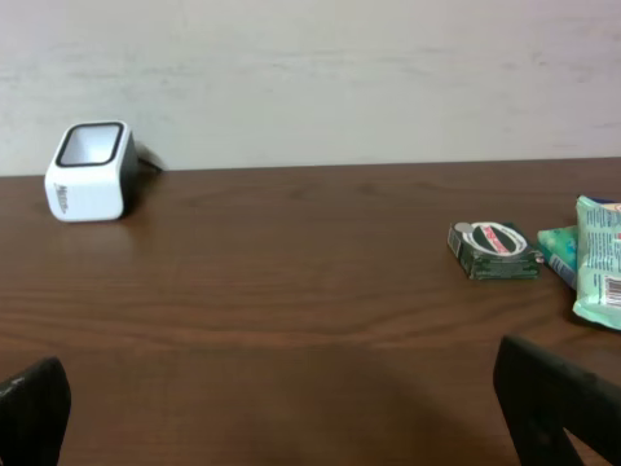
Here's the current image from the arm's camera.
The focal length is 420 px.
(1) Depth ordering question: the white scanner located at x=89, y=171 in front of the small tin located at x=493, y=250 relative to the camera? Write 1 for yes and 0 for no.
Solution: 0
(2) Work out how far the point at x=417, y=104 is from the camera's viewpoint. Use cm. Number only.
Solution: 58.0
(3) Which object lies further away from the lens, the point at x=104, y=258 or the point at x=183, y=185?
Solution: point at x=183, y=185
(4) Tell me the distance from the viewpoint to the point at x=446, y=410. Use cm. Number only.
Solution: 27.9
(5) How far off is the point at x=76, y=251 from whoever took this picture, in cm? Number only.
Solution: 43.1
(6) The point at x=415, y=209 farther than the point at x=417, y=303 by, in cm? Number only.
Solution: 14.1
